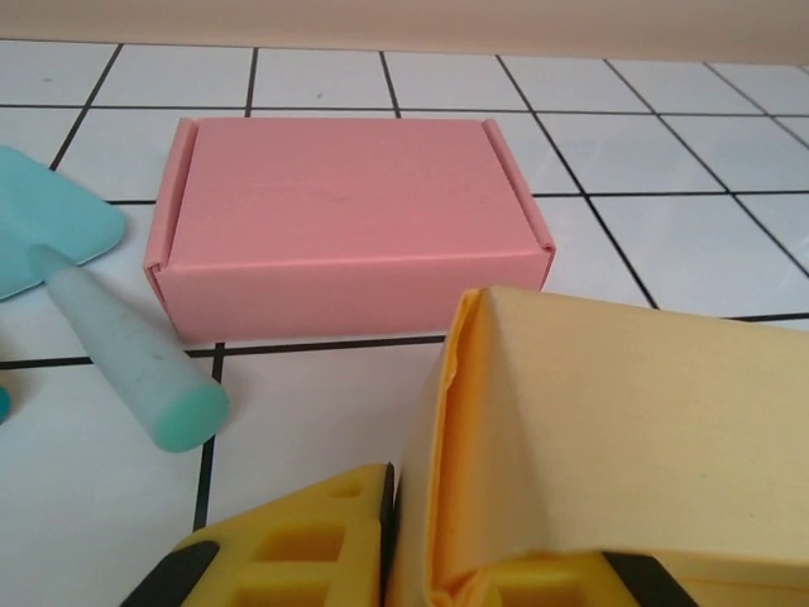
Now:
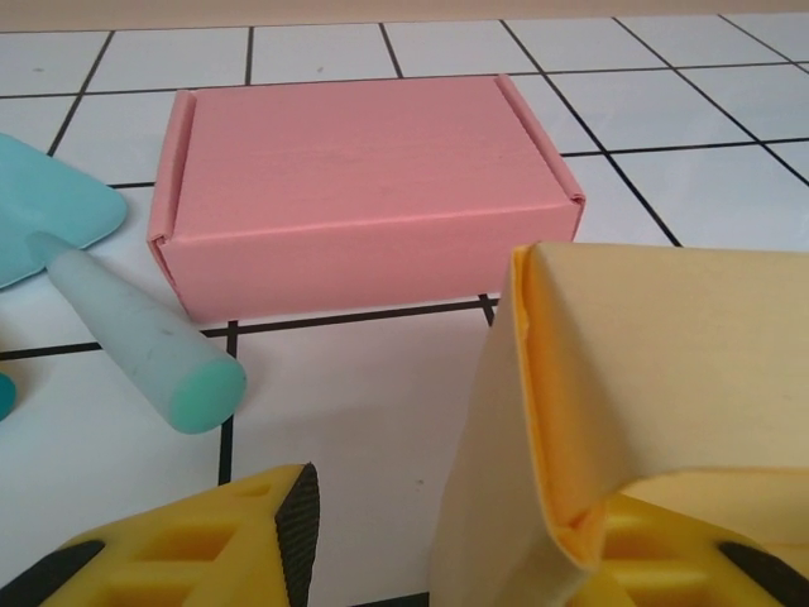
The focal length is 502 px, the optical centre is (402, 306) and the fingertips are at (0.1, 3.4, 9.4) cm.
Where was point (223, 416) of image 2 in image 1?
[205, 437]
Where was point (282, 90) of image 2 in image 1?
[281, 122]
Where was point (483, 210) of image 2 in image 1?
[459, 255]
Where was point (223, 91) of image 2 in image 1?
[224, 121]
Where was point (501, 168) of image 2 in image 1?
[480, 214]
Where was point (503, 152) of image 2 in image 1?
[484, 198]
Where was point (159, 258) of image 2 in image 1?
[154, 283]
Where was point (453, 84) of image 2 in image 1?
[443, 126]
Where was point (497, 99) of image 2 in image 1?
[483, 144]
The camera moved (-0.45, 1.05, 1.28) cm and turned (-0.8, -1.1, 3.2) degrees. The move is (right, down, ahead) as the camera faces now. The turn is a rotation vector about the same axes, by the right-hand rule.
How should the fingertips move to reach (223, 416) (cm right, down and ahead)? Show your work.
Match in image 1: (205, 437)
Lens distortion: small
Corrected for the turn = (205, 437) rotated by (0.8, 1.1, -3.2) degrees = (224, 439)
Shift in y = 439 − 416 = 23 px
Pixels from centre = 439 − 306 = 133 px
Depth = (focal length × move down − pixels from centre × move ahead) / shift = (502 × 1.05 − 133 × 1.28) / 23 = (527.1 − 170.24) / 23 = 356.86 / 23 = 15.5 cm
Right of the camera = (x − centre x) × depth / focal length = (223 − 402) × 15.5 / 502 = -5.5 cm
Down from the camera = (y − centre y) × depth / focal length = (416 − 306) × 15.5 / 502 = 3.4 cm
From the fingertips = (right, down, depth) − fingertips = (-5.5, 3.4, 15.5) − (0.1, 3.4, 9.4) = (-5.6, 0.0, 6.1) cm
Between the fingers? no
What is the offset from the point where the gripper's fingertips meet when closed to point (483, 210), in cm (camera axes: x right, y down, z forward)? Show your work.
Match in image 1: (459, 255)
Lens distortion: small
Corrected for the turn = (459, 255) rotated by (0.8, 1.1, -3.2) degrees = (466, 244)
Shift in y = 244 − 210 = 34 px
Pixels from centre = 244 − 306 = -62 px
Depth = (focal length × move down − pixels from centre × move ahead) / shift = (502 × 1.05 − (-62) × 1.28) / 34 = (527.1 − (-79.36)) / 34 = 606.46 / 34 = 17.8 cm
Right of the camera = (x − centre x) × depth / focal length = (483 − 402) × 17.8 / 502 = 2.9 cm
Down from the camera = (y − centre y) × depth / focal length = (210 − 306) × 17.8 / 502 = -3.4 cm
From the fingertips = (right, down, depth) − fingertips = (2.9, -3.4, 17.8) − (0.1, 3.4, 9.4) = (2.8, -6.8, 8.4) cm
Between the fingers? no
